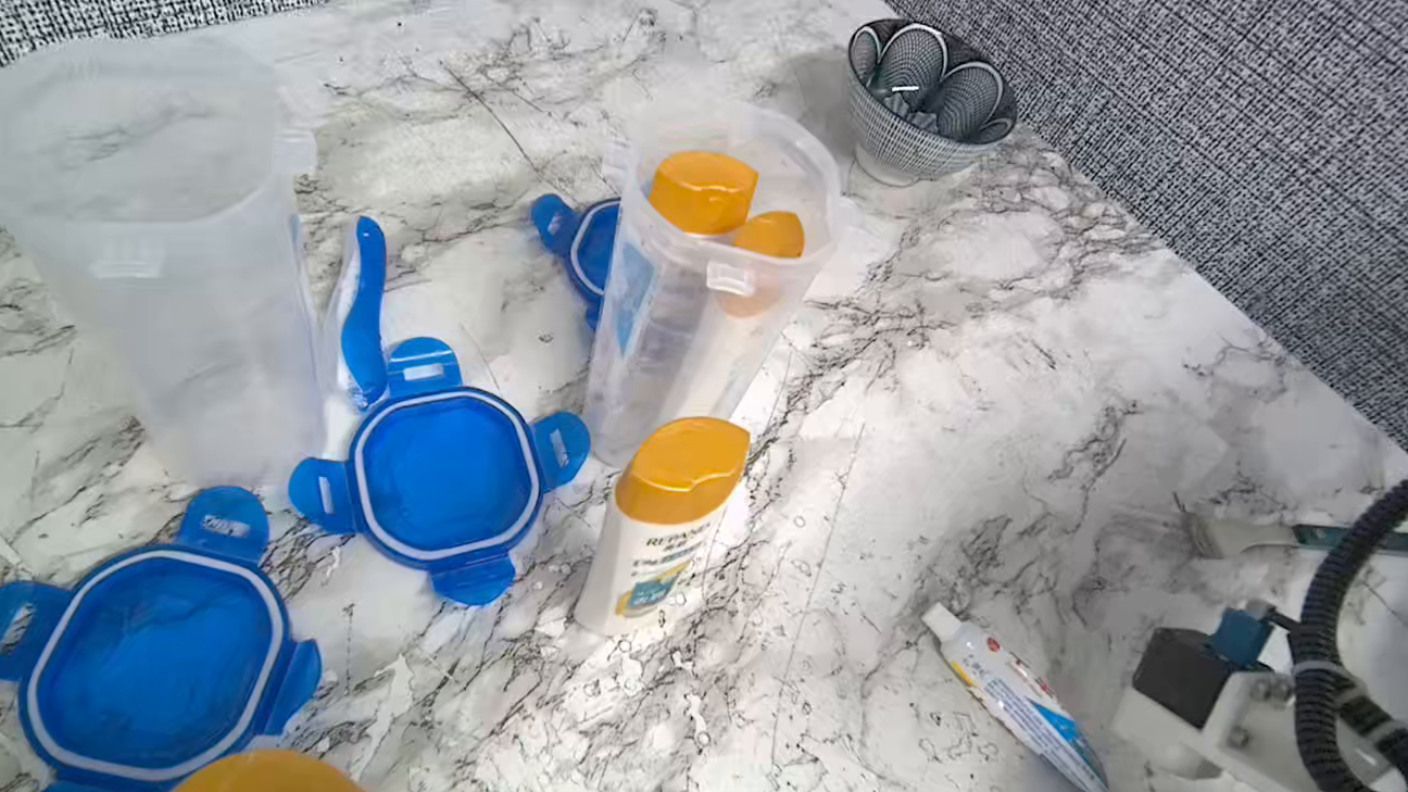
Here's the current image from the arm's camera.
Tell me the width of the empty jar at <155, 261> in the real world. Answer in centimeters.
Just about 7.5 centimeters.
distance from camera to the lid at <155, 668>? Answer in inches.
The camera is 10.3 inches from the lid at <155, 668>.
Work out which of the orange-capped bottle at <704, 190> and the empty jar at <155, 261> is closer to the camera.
The empty jar is closer.
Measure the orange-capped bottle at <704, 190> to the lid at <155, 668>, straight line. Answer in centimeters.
Roughly 25.5 centimeters in a straight line.
